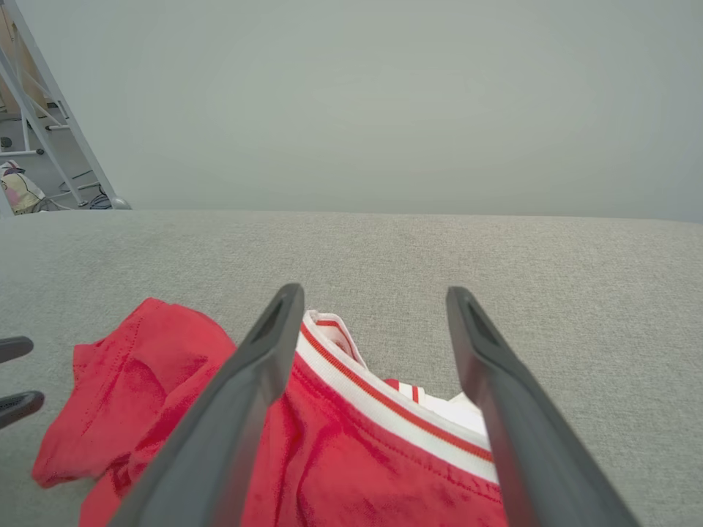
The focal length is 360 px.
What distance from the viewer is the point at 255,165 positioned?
0.675 meters

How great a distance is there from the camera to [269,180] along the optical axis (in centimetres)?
68.9

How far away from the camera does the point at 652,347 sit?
0.247 m

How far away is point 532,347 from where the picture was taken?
0.254 meters

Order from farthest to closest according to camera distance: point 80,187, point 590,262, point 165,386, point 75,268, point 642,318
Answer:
point 80,187 → point 75,268 → point 590,262 → point 642,318 → point 165,386

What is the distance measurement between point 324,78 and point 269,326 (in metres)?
0.546

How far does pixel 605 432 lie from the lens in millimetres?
205

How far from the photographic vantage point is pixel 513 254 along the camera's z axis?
34.4 cm

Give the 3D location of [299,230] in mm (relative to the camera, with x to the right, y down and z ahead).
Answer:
(-60, -37, 416)

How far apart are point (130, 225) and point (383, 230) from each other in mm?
321

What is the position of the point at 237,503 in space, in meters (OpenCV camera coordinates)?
(-0.021, 0.044, 0.065)

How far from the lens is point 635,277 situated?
0.306 meters

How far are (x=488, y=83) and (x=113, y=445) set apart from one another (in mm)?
568

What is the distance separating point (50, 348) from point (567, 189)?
0.683 meters

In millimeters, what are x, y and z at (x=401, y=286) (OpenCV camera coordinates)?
(45, 20, 315)

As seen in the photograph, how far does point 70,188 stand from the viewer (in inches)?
53.74

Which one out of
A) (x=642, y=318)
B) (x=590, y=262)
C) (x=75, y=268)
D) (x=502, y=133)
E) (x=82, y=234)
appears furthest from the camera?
(x=502, y=133)

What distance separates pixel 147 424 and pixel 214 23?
1.865 ft

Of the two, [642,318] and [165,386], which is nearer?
[165,386]

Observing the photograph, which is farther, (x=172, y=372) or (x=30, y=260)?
(x=30, y=260)

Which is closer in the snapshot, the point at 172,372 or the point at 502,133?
the point at 172,372

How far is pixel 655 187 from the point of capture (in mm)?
533

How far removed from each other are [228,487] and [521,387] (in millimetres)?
58
